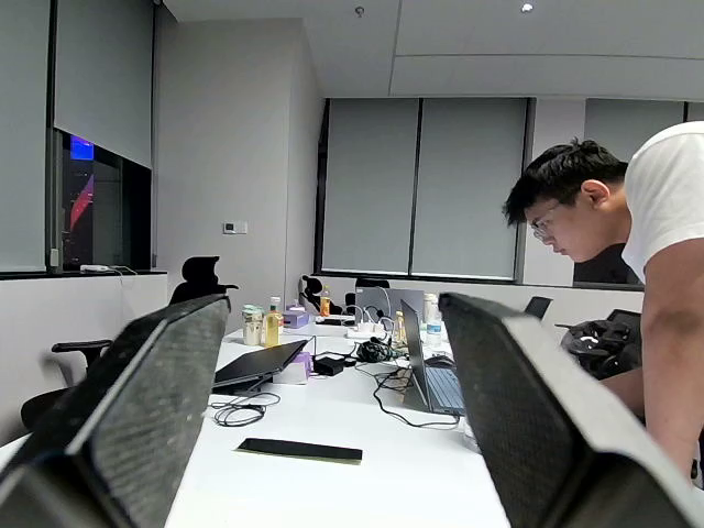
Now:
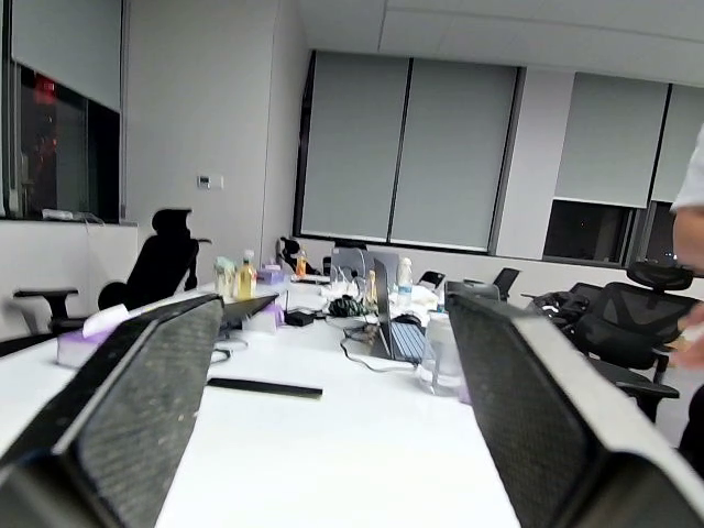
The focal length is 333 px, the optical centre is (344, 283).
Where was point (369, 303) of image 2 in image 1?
[397, 344]
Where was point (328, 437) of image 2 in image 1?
[373, 510]
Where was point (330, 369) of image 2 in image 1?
[366, 424]
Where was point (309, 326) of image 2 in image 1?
[339, 374]
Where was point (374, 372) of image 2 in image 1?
[413, 427]
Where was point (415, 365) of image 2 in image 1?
[456, 418]
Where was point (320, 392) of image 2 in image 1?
[360, 454]
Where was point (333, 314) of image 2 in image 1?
[363, 358]
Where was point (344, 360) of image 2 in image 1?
[380, 413]
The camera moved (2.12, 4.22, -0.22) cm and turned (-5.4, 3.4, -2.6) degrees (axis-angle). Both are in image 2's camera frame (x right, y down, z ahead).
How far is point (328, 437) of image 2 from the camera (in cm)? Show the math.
Same point in image 1: (373, 510)
Lens distortion: small
With the camera's turn undone = (373, 510) rotated by (5.4, -3.4, 2.6) degrees = (343, 467)
Parallax in y = 467 - 437 = 30 px
Pixels from centre = 467 - 283 = 184 px
Depth = (focal length * move down - pixels from centre * move ahead) / parallax = (333 * 4.22 - 184 * (-0.22)) / 30 = (1405.26 - (-40.48)) / 30 = 1445.74 / 30 = 48.2 cm
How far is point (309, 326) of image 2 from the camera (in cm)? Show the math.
Same point in image 1: (339, 374)
Lens distortion: small
With the camera's turn undone = (339, 374) rotated by (5.4, -3.4, 2.6) degrees = (316, 340)
Parallax in y = 340 - 326 = 14 px
Pixels from centre = 340 - 283 = 57 px
Depth = (focal length * move down - pixels from centre * move ahead) / parallax = (333 * 4.22 - 57 * (-0.22)) / 14 = (1405.26 - (-12.54)) / 14 = 1417.8 / 14 = 101.3 cm
